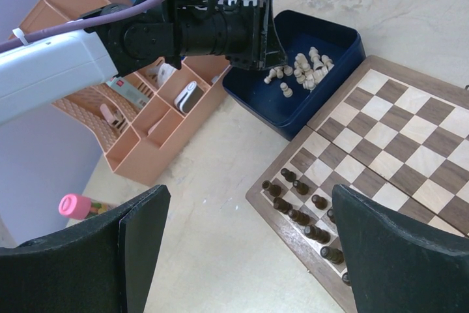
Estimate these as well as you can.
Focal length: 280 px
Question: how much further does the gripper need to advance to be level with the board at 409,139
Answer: 15.3 cm.

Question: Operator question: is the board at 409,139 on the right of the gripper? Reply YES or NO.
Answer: YES.

